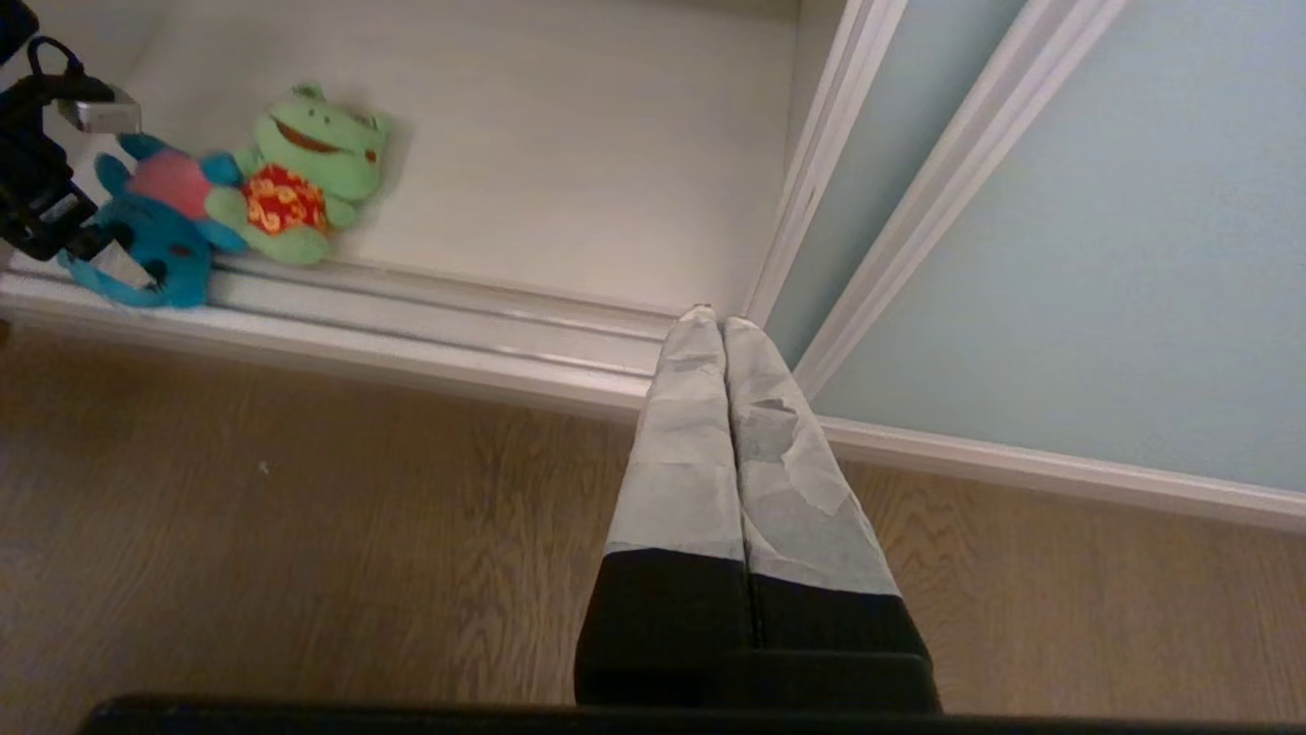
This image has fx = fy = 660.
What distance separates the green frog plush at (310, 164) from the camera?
67.6 centimeters
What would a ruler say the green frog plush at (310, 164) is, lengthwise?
17.3 centimeters
